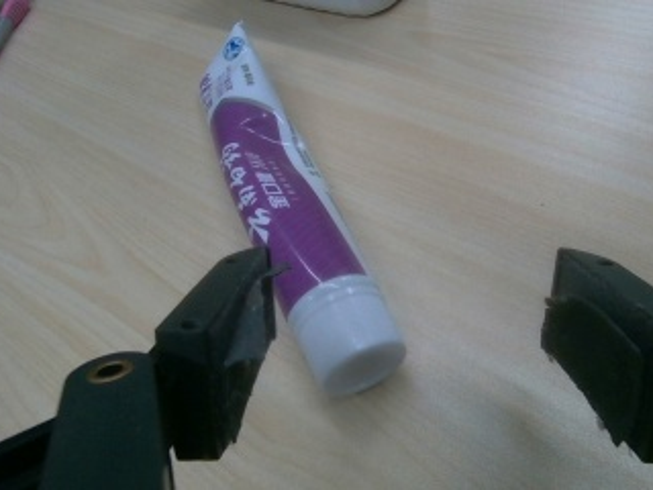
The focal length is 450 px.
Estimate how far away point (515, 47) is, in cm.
22.5
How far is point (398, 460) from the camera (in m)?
0.124
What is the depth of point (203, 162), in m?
0.211
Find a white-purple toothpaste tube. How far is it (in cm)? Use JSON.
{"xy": [327, 292], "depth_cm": 12.3}
